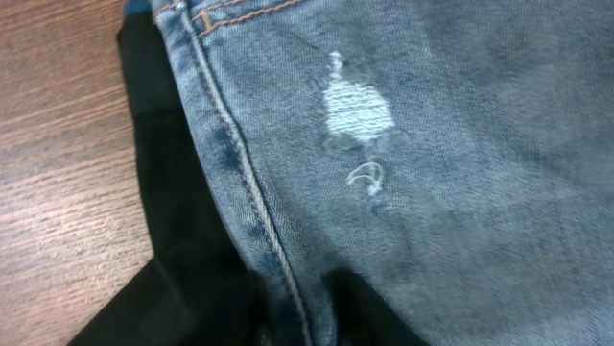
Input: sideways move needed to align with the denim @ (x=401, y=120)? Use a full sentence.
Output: For the fingers to line up with the denim @ (x=401, y=120), the hand should shift 0.031 m to the right.
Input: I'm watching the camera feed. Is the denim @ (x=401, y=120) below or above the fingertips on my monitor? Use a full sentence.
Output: The denim @ (x=401, y=120) appears above the fingertips in the photo.
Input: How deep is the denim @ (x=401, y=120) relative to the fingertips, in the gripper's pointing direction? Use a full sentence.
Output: In the pointing direction, the distance still to close between the jaws and the denim @ (x=401, y=120) is 0.024 m.
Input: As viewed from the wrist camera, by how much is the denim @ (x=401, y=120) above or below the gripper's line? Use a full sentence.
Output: In the end effector frame, the vertical misalignment between the approach axis and the denim @ (x=401, y=120) is 0.045 m up.
